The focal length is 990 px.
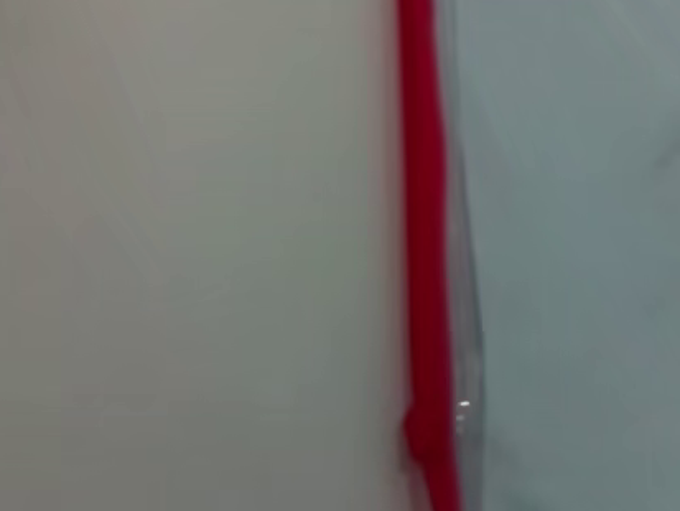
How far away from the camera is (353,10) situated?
257 millimetres

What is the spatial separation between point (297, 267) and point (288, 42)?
0.062 meters

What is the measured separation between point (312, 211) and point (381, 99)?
0.143ft

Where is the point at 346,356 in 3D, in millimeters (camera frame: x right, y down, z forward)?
(1, 21, 205)

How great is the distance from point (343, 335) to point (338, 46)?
8.0 cm

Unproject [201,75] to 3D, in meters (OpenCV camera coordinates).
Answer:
(-0.030, -0.040, 0.222)

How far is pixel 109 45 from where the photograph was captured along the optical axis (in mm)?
214

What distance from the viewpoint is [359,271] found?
21.7cm

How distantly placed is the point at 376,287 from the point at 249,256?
0.030 m

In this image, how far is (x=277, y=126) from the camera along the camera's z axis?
226 millimetres

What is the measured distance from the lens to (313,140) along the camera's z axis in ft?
0.750

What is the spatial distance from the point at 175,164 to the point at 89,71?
26 millimetres

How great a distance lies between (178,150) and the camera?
0.688 ft

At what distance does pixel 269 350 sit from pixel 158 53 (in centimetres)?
7.1

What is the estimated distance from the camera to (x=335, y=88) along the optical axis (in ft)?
0.788

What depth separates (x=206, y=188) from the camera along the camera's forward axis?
208 mm

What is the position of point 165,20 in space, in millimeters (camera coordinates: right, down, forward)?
(-39, -52, 224)

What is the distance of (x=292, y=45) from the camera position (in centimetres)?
24.0
